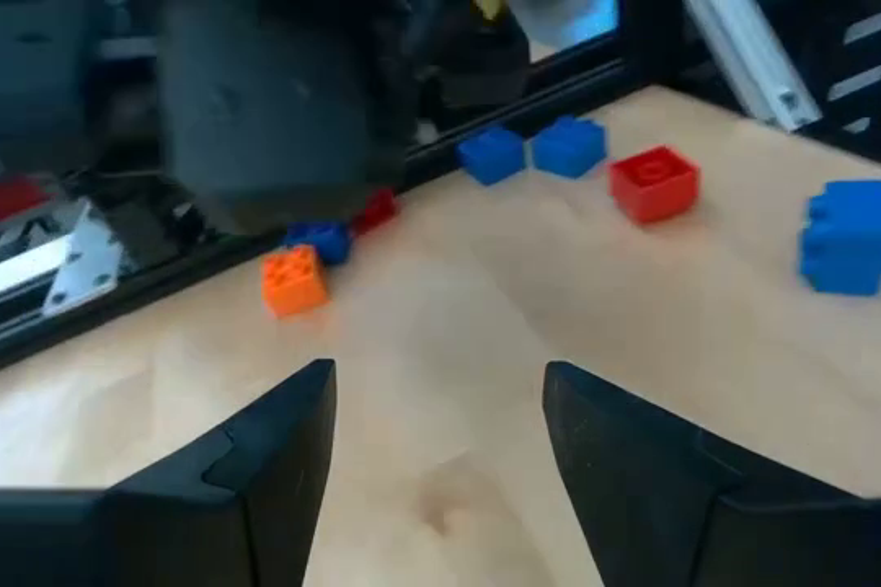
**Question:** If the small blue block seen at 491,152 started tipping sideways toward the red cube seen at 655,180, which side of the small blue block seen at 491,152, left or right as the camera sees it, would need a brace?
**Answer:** right

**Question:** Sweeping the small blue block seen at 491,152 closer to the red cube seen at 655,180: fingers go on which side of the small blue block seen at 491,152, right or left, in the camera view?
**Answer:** left

